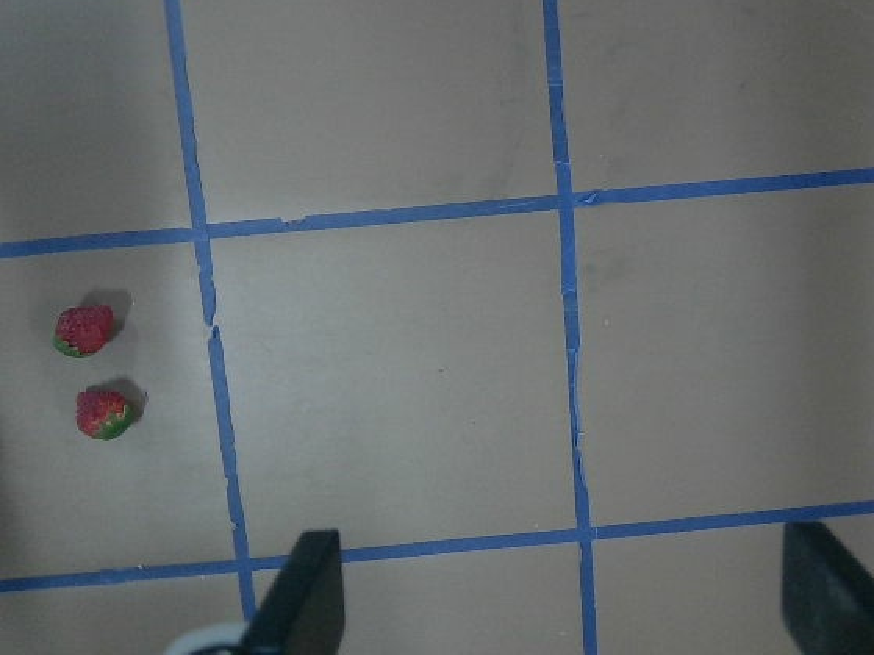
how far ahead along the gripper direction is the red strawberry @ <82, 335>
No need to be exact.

12 inches along the approach axis.

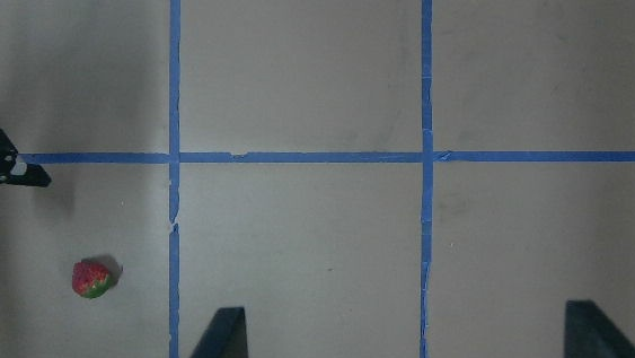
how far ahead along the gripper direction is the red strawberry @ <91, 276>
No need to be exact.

12 inches along the approach axis.

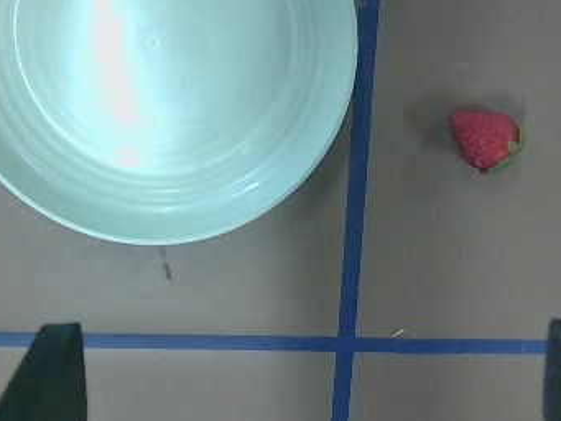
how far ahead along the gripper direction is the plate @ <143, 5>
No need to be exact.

9 inches along the approach axis.

